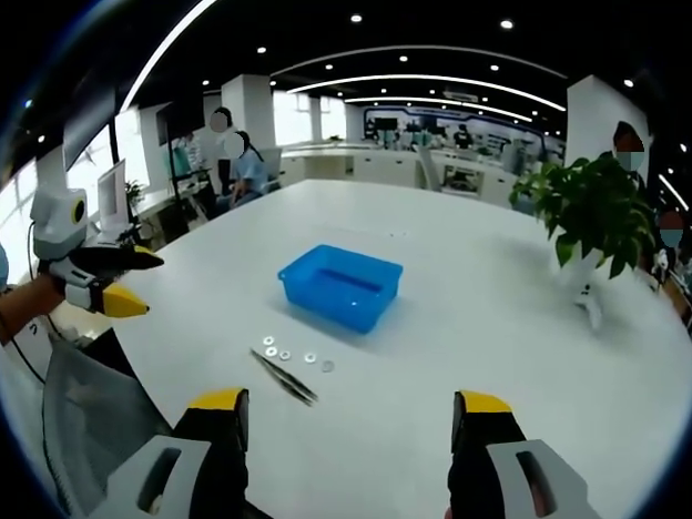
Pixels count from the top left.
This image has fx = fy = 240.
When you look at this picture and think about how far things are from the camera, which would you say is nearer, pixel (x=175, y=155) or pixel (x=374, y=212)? pixel (x=374, y=212)
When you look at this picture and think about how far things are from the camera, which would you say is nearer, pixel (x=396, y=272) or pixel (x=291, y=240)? pixel (x=396, y=272)
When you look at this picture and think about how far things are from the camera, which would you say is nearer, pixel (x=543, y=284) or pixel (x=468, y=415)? pixel (x=468, y=415)
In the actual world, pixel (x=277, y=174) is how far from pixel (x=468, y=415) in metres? around 2.437 meters
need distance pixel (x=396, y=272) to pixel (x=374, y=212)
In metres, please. around 0.414 meters
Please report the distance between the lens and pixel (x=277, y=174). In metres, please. around 2.200 meters
